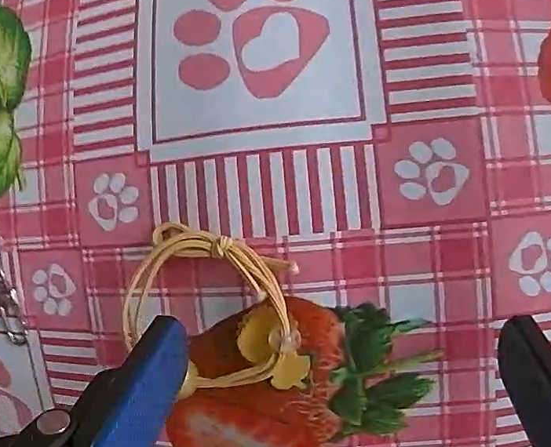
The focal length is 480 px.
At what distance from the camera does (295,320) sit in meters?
0.134

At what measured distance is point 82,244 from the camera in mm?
152

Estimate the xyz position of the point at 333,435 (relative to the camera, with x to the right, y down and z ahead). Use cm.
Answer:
(1.6, 6.4, 13.5)

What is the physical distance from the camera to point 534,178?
0.395 feet

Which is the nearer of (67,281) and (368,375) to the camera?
(368,375)

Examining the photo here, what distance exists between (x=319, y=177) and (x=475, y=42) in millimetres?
59

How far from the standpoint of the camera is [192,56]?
141 mm

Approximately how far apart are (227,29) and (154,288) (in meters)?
0.082

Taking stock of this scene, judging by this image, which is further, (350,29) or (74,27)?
(74,27)

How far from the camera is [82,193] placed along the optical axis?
0.497 feet

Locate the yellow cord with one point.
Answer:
[217, 299]

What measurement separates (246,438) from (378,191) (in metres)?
0.086

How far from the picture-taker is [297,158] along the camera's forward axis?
0.442 feet

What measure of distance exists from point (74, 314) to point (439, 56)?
0.143 metres

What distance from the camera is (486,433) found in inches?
4.95

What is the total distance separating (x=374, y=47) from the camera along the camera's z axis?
0.424 feet

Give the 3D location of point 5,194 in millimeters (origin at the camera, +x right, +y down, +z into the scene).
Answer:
(-101, -9, 160)
